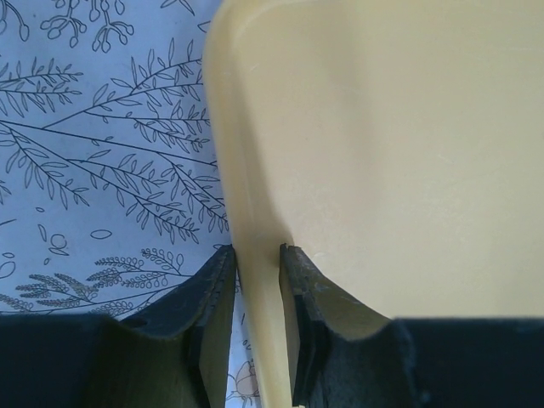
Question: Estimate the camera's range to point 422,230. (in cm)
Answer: 15.8 cm.

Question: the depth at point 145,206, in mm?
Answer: 143 mm.

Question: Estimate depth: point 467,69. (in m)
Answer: 0.146 m.

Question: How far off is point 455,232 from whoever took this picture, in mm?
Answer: 160 mm.

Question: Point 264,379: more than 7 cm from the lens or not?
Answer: Yep.

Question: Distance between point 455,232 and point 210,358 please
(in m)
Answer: 0.127 m.

